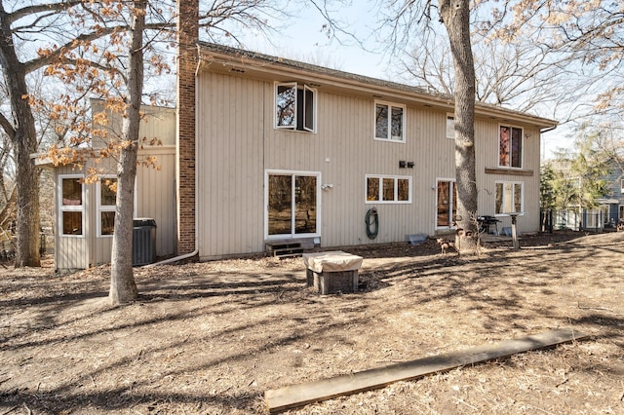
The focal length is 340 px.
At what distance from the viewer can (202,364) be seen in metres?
3.12

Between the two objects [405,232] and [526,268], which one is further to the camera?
[405,232]

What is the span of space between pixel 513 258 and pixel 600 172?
54.5 ft

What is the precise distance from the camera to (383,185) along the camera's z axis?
1102cm

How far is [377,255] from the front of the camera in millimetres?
9102

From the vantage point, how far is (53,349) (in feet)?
11.9

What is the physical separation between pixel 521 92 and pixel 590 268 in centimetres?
2176

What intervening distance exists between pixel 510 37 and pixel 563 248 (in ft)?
20.4

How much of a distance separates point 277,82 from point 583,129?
64.1 feet

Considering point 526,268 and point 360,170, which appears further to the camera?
point 360,170

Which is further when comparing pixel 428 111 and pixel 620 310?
pixel 428 111

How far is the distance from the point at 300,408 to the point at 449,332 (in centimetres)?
195

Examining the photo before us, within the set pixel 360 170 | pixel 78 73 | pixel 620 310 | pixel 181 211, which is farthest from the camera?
pixel 360 170

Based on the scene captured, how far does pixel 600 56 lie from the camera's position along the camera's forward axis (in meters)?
9.93

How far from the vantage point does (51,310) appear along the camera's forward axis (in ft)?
16.1

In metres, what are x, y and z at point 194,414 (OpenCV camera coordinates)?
(-0.84, 1.49, 2.45)

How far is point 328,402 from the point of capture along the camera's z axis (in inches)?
98.1

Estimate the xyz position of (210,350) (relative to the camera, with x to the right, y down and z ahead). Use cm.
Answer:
(-102, 143, 343)

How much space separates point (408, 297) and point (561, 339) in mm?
1880

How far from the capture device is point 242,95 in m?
8.69

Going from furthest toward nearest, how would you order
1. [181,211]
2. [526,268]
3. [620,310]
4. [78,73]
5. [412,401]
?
[181,211]
[526,268]
[78,73]
[620,310]
[412,401]

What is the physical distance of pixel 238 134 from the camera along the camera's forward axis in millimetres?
8656

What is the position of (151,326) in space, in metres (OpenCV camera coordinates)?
(-1.93, 1.43, 4.10)
